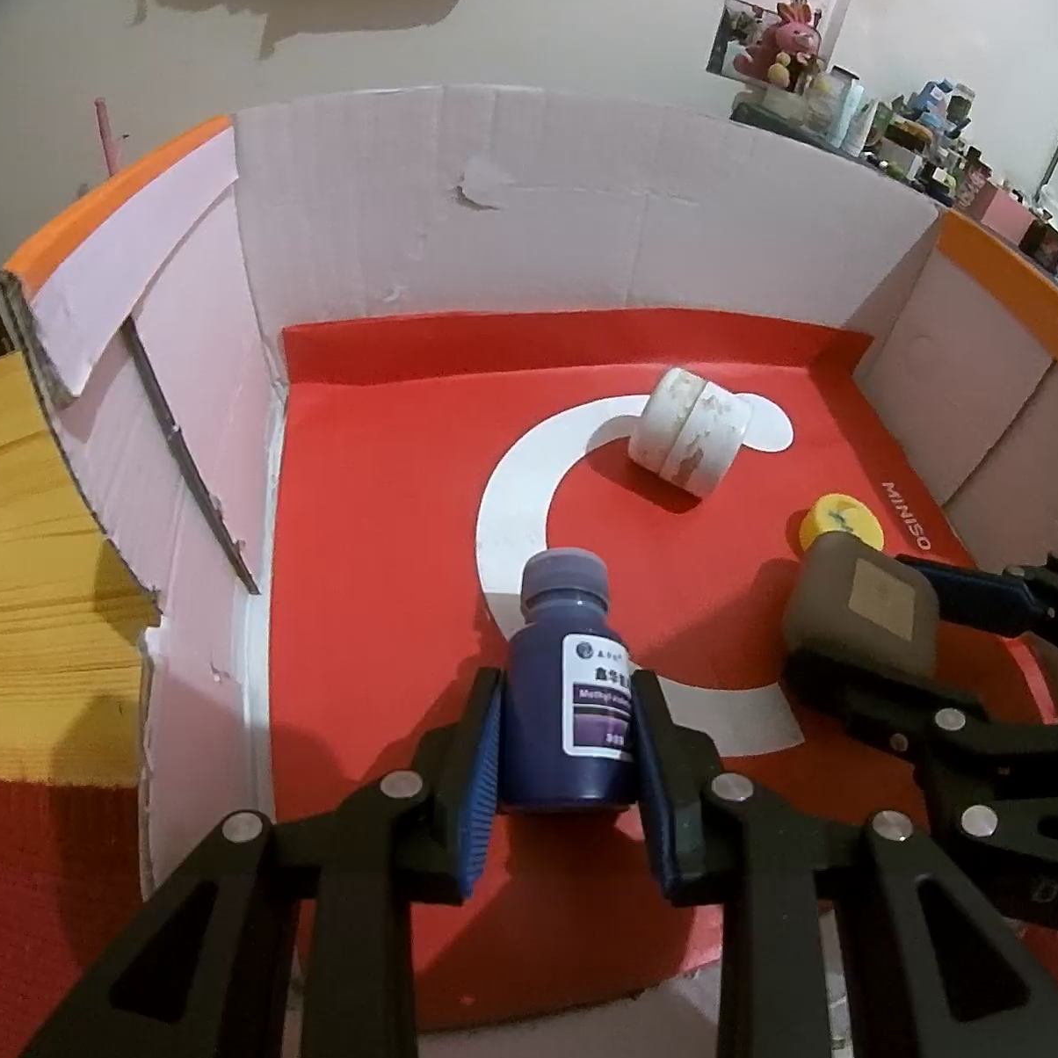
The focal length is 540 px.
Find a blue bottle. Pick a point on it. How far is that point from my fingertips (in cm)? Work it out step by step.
Where the fingertips would meet: at (565, 688), depth ≈ 13.1 cm
Blue bottle: at (567, 702), depth ≈ 9.8 cm
Ahead = object depth - fingertip depth = 9.8 - 13.1 = -3.3 cm
Right of the fingertips ≈ 0.0 cm
Down from the fingertips ≈ -0.6 cm
Distance = sqrt(ahead^2 + right^2 + down^2) = sqrt((-3.3)^2 + 0.0^2 + (-0.6)^2) = 3.4 cm
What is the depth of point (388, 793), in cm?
7.5
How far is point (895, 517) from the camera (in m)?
0.19
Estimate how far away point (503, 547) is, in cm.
15.4
